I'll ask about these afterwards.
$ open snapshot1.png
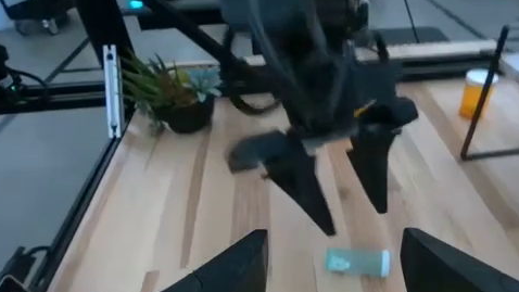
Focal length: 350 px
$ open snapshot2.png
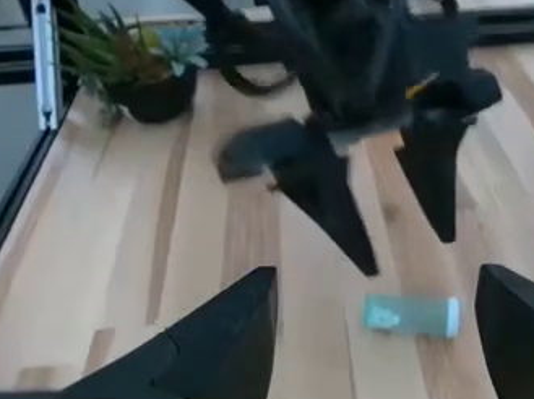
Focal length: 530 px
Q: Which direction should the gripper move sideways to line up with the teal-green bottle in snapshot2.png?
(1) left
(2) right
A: (2) right
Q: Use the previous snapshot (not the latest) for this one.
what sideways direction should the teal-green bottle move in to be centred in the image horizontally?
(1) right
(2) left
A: (2) left
